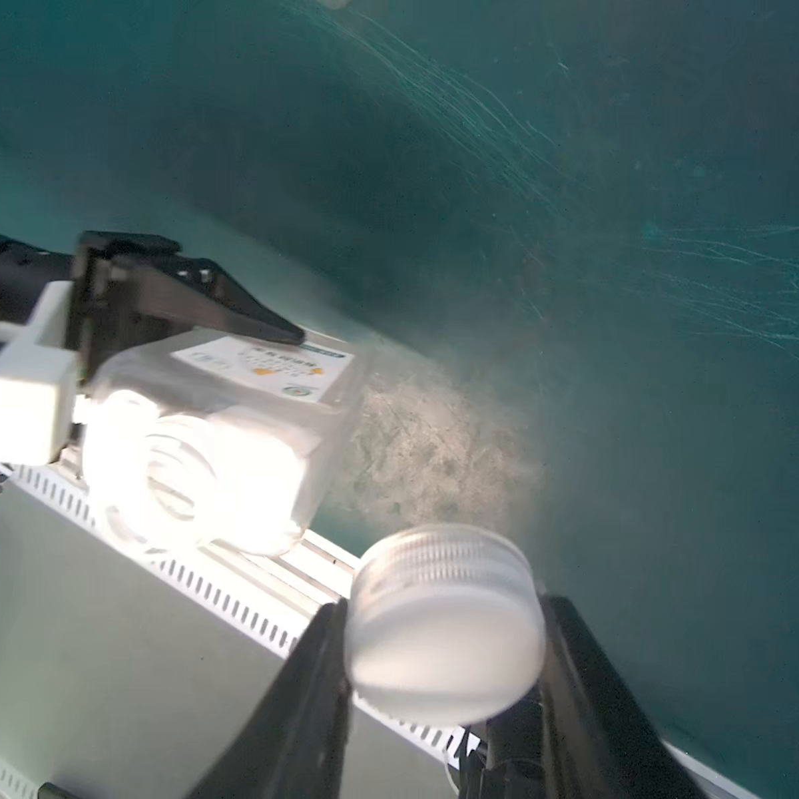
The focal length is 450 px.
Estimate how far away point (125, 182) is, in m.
0.413
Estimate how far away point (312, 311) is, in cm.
38.6
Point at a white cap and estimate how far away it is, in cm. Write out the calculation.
Position in the image: (447, 634)
Edges: (445, 524), (445, 726)
Apparent span = 726 - 524 = 202 px
True span ≈ 3.6 cm
Distance from the camera = focal length × true span / apparent span = 450 × 3.6 / 202 = 8.0 cm
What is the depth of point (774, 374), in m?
0.313
